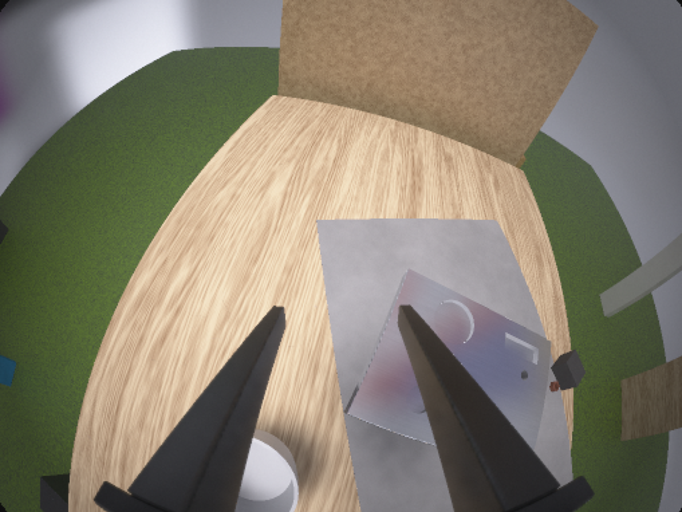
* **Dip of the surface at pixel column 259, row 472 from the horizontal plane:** 0 degrees
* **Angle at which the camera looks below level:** 57 degrees
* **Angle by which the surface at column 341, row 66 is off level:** 90 degrees
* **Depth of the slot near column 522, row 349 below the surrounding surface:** 0.3 inches
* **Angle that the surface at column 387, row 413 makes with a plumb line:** 90 degrees
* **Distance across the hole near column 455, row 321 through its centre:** 1.9 inches
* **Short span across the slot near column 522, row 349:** 0.8 inches
